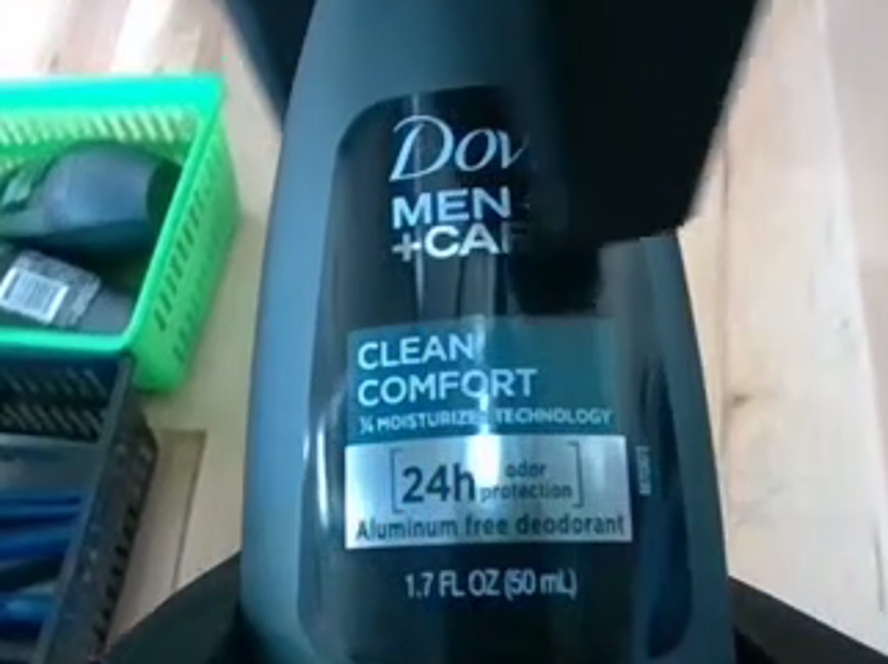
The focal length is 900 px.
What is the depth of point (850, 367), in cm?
28.0
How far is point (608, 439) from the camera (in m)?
0.073
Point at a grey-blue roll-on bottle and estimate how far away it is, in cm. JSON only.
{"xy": [481, 557], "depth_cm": 7.1}
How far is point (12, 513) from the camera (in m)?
0.313
